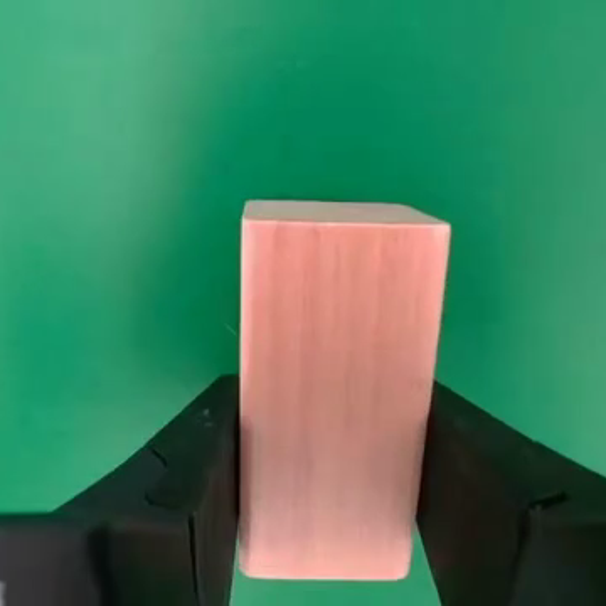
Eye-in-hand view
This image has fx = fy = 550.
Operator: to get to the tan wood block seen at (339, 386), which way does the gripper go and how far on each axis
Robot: 0.1 centimetres to the right, 1.7 centimetres up and 2.5 centimetres back to reach the tan wood block seen at (339, 386).
